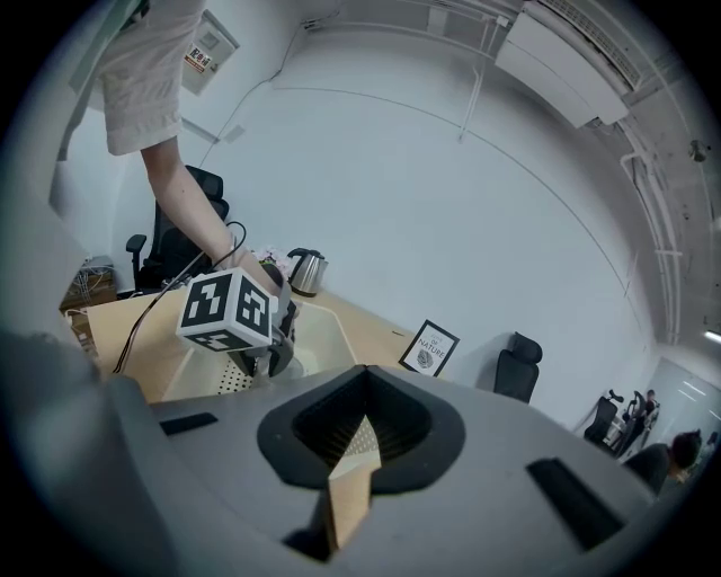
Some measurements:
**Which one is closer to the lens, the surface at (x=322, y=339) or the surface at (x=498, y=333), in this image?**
The surface at (x=322, y=339) is in front.

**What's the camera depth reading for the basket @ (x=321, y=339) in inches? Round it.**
The depth is 18 inches.

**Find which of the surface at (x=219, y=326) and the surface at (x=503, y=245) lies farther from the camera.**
That would be the surface at (x=503, y=245).

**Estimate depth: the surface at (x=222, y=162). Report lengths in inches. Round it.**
42 inches from the camera.

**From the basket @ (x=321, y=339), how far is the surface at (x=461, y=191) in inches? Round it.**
Estimated: 45 inches.

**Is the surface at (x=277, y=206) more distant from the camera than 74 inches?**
Nope

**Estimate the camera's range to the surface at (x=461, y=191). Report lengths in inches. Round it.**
Roughly 35 inches.

